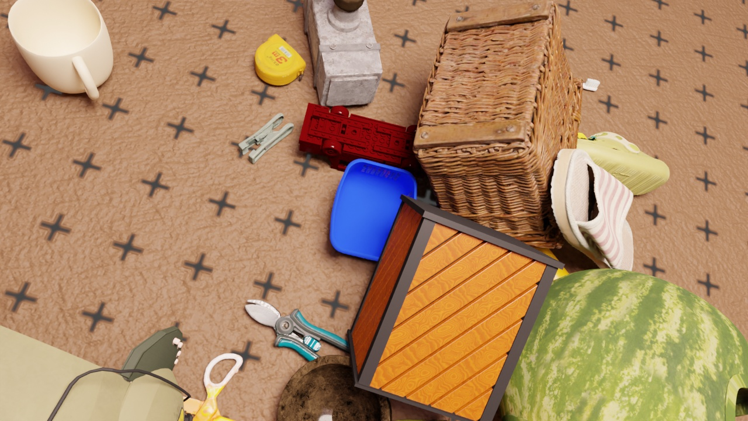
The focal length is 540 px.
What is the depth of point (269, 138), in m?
0.68
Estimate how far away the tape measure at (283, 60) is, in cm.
72.9
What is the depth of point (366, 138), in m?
0.66
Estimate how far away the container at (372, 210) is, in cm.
65.3
